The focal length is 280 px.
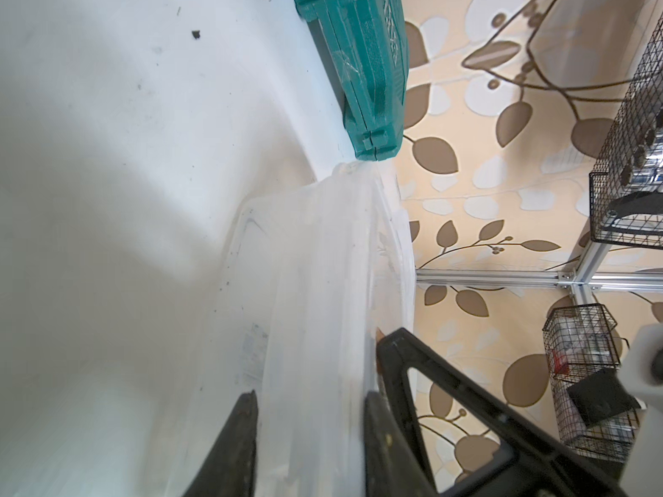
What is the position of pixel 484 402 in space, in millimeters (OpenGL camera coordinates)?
(69, -66, -134)

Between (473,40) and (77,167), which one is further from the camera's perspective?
(473,40)

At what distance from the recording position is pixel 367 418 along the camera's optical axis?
0.08 meters

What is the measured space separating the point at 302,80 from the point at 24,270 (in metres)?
0.22

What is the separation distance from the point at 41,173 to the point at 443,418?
0.87 metres

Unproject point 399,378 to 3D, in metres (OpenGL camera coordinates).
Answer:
(0.034, -0.062, -0.147)

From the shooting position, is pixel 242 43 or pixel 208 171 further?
pixel 242 43

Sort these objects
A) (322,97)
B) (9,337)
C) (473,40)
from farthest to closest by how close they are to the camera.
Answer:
1. (473,40)
2. (322,97)
3. (9,337)

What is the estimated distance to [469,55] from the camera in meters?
0.46

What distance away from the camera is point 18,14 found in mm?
75

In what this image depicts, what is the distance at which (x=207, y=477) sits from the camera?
0.06 metres

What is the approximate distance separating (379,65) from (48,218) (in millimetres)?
304

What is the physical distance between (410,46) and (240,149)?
1.411 feet

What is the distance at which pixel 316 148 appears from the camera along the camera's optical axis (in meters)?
0.26

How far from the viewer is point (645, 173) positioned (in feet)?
1.27

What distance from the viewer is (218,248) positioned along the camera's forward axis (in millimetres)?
147

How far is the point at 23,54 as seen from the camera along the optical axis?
7.6 cm

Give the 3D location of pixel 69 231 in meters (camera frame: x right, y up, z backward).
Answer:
(-0.087, 0.005, -0.087)

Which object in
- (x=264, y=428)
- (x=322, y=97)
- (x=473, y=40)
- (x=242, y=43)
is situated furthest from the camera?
(x=473, y=40)

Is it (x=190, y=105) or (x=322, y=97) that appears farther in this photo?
(x=322, y=97)

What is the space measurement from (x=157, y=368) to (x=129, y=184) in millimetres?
73

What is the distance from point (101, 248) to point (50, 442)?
0.06 metres

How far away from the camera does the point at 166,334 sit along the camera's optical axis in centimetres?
12.0
